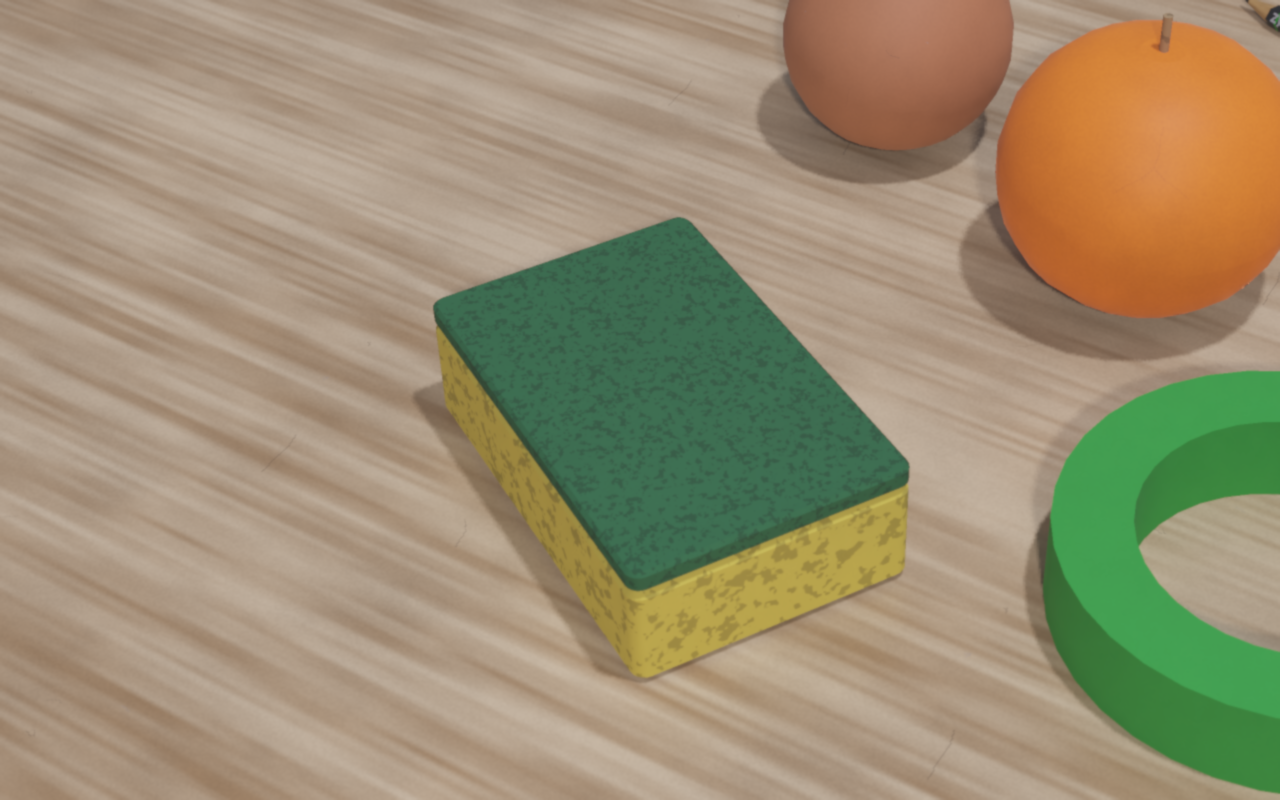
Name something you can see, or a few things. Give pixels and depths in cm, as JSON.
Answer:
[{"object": "sponge", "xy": [671, 443], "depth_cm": 53.2}]

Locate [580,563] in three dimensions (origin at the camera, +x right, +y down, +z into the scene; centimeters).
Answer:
(-1.4, 3.8, 53.1)

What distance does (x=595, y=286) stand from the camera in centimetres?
57.7

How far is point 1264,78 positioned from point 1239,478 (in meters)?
0.104

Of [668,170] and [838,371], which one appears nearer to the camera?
[838,371]

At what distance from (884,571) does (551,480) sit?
0.270 ft

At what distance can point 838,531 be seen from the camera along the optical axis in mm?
523

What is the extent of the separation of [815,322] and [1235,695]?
178mm

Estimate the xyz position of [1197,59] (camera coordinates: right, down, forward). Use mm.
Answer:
(141, -86, 576)

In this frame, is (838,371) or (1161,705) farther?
(838,371)

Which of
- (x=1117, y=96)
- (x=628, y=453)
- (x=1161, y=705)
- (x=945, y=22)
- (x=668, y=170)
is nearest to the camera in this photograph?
(x=1161, y=705)

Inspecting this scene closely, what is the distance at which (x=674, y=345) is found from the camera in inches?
21.99

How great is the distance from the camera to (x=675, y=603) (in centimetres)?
51.1

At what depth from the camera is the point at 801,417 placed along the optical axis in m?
0.537

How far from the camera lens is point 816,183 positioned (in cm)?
66.7

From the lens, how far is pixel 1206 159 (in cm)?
56.4

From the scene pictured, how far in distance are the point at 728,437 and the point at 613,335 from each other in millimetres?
47

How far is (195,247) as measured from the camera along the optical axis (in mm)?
656
